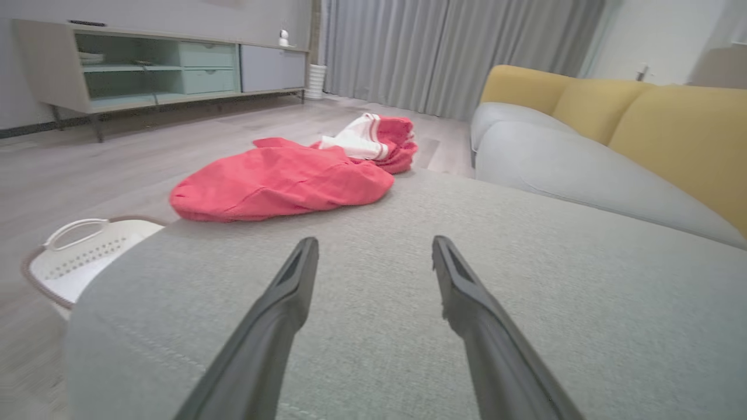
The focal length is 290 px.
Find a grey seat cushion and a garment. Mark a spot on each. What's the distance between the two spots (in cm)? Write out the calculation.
Grey seat cushion: at (543, 161), depth: about 79.8 cm
Garment: at (286, 178), depth: about 30.9 cm
Difference across the image: about 58.6 cm
Depth difference = 79.8 - 30.9 = 48.9 cm
Distance = sqrt(difference across the image^2 + depth difference^2) = sqrt(58.6^2 + 48.9^2) = 76.3 cm
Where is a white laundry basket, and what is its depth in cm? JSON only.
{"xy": [60, 267], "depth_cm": 53.3}
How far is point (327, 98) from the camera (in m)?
3.522
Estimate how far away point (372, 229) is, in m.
0.308
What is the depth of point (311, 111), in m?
2.637
